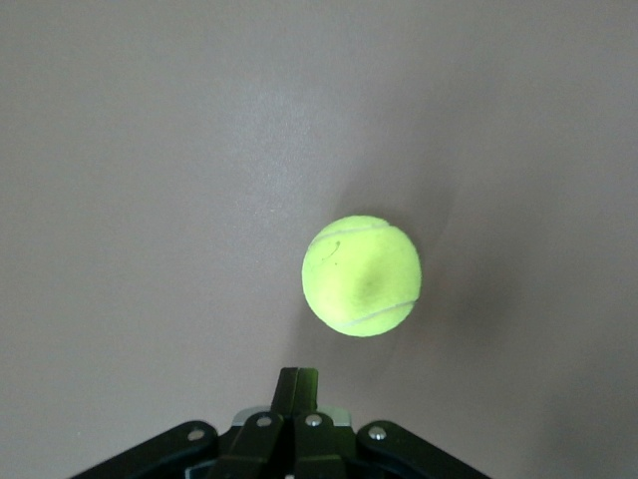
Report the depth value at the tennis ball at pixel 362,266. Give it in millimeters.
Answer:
roughly 204 millimeters
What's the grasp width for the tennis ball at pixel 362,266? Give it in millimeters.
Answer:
roughly 67 millimeters
